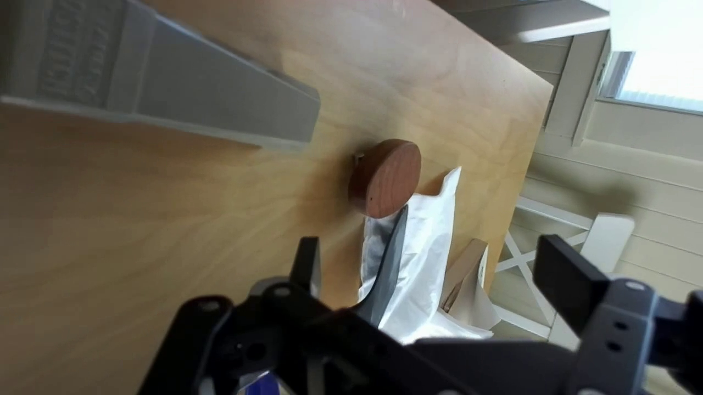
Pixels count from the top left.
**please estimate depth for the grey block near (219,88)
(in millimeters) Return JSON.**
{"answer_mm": 129}

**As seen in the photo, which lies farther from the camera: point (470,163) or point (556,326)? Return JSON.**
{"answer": "point (556,326)"}

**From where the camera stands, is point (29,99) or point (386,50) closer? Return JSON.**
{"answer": "point (29,99)"}

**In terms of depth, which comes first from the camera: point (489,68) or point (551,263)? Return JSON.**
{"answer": "point (551,263)"}

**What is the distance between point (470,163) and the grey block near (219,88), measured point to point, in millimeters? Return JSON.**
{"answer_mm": 374}

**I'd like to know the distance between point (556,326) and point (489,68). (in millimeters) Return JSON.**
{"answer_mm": 942}

